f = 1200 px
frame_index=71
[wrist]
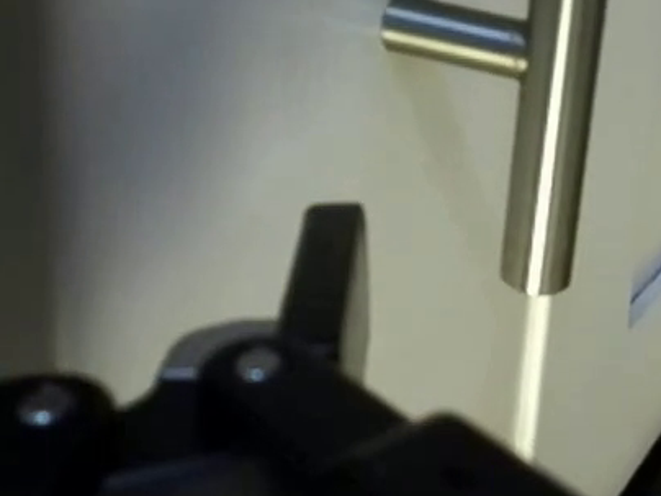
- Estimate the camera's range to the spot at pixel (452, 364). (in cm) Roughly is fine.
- 25 cm
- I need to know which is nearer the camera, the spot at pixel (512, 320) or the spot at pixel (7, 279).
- The spot at pixel (7, 279)
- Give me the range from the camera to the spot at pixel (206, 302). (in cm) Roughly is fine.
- 17 cm
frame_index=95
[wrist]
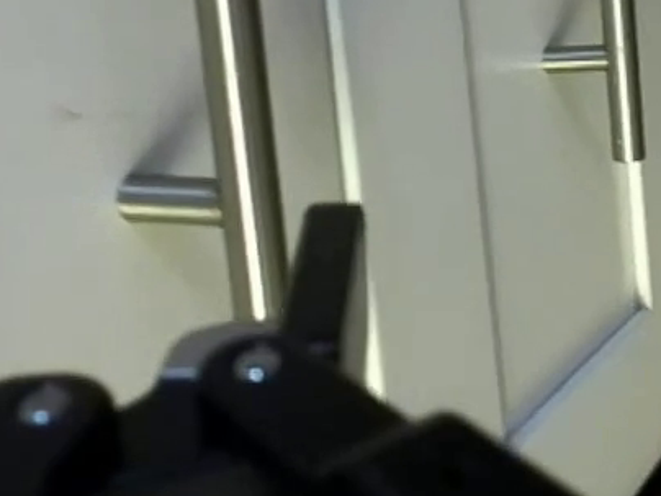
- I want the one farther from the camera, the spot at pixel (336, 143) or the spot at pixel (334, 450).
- The spot at pixel (336, 143)
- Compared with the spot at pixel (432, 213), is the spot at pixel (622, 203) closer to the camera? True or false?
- False
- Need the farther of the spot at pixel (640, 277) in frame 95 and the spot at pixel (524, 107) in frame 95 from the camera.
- The spot at pixel (640, 277) in frame 95
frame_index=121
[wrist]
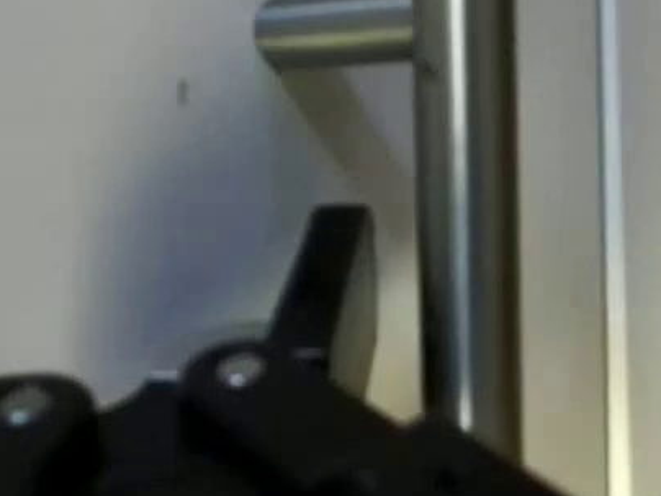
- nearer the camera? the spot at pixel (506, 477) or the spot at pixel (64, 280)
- The spot at pixel (506, 477)
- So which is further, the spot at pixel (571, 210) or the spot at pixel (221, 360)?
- The spot at pixel (571, 210)
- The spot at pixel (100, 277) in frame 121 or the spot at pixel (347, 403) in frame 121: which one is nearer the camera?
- The spot at pixel (347, 403) in frame 121
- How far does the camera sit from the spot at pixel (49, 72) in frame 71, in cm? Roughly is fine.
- 13 cm
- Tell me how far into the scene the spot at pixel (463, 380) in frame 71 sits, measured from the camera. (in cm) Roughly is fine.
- 26 cm
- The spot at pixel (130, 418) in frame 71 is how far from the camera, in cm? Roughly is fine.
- 12 cm
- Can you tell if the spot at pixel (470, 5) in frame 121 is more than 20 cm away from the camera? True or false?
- False
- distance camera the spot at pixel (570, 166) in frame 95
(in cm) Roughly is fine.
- 45 cm
